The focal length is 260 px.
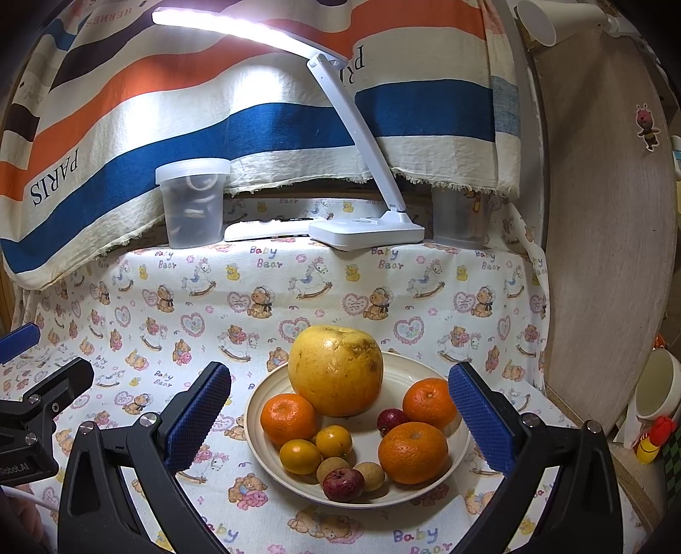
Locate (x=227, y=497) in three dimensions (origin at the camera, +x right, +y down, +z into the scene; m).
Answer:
(-0.083, 0.153, 0.131)

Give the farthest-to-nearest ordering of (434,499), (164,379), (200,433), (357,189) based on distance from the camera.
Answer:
(357,189)
(164,379)
(434,499)
(200,433)

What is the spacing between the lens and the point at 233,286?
0.276m

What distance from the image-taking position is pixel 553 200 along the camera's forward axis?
244 millimetres

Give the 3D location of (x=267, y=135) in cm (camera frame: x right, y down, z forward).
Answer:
(-8.8, -18.2, 26.7)

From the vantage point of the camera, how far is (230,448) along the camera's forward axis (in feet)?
0.586

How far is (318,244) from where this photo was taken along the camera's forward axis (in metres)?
0.284

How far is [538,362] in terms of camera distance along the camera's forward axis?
0.842 feet

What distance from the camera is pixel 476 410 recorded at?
80mm

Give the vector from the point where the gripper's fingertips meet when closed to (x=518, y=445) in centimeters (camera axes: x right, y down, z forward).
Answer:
(5.2, 1.1, -7.5)

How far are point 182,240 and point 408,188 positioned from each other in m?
0.323

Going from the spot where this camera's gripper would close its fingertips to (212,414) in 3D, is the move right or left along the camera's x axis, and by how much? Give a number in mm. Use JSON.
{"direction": "left", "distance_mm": 52}

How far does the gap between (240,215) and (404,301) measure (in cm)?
27.2

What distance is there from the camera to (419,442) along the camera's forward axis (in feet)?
0.482

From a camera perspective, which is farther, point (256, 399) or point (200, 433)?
point (256, 399)

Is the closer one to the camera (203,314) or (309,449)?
(309,449)

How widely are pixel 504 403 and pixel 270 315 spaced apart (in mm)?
256

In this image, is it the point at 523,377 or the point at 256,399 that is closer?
the point at 256,399

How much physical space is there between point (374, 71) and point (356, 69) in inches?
1.21

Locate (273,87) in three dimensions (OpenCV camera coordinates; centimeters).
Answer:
(-8.3, -24.6, 24.5)

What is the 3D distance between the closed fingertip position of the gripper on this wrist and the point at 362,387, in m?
0.085

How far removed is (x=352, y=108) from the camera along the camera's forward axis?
0.235 m

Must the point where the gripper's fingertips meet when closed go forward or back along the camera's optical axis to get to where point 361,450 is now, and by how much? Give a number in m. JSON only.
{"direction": "forward", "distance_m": 0.055}

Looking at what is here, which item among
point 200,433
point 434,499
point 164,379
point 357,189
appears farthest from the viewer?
point 357,189

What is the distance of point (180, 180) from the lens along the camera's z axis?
0.245 metres

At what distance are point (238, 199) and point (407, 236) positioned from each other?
0.856ft

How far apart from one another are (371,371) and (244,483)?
13.9 cm
